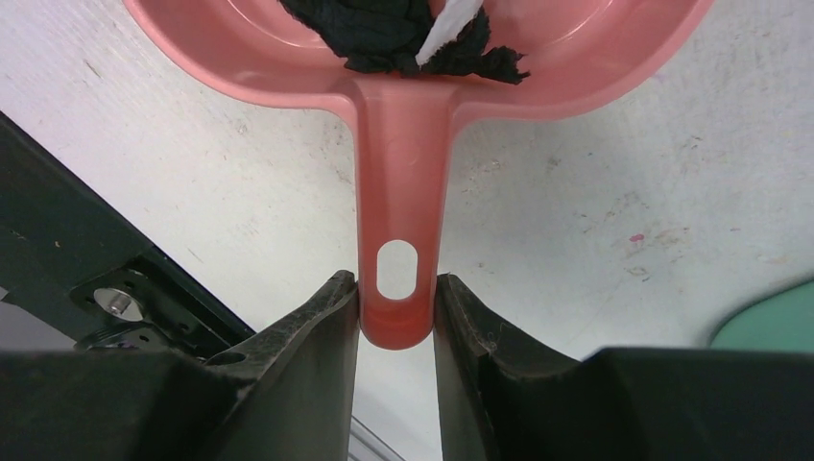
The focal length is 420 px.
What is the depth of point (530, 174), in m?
0.160
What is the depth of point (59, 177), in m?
0.195
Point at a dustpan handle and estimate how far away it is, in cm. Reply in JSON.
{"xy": [402, 132], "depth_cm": 11.2}
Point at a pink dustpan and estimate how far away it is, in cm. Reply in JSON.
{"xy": [597, 43], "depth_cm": 11.7}
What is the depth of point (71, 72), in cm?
15.8
